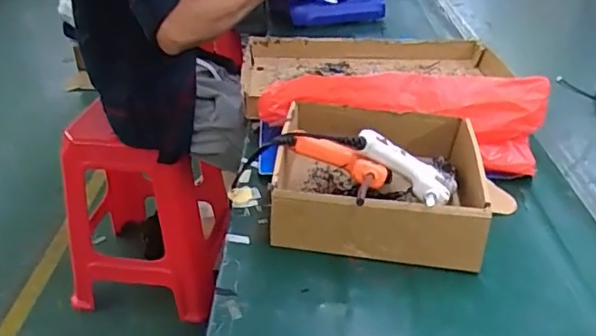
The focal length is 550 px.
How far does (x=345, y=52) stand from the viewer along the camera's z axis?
94.1 centimetres

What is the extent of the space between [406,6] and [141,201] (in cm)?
88.6

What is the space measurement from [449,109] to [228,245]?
0.993ft

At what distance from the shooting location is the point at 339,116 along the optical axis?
65.7 centimetres

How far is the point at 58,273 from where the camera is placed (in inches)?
57.14

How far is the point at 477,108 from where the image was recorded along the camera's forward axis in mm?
642

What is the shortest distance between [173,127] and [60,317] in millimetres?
679

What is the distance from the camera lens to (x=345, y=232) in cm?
52.8

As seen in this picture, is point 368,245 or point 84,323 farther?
point 84,323

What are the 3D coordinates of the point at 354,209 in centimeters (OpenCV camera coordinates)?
(5.3, 3.9, 51.6)

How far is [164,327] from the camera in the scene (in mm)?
1372

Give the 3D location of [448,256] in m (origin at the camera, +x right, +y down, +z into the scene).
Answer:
(0.142, 0.084, 0.520)

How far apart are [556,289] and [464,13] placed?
0.834 m

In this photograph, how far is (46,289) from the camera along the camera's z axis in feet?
4.778

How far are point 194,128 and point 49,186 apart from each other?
0.958 meters

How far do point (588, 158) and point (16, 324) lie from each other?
142.0cm

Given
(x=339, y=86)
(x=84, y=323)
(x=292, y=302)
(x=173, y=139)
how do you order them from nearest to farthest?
(x=292, y=302)
(x=339, y=86)
(x=173, y=139)
(x=84, y=323)

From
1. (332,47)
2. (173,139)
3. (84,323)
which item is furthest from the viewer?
(84,323)

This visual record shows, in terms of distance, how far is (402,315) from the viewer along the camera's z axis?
0.482 metres

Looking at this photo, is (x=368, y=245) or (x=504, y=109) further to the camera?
(x=504, y=109)

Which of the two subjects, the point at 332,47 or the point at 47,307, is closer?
the point at 332,47

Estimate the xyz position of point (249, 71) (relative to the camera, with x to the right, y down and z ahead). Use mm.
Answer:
(-78, -154, 876)

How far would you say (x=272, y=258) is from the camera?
1.780 ft
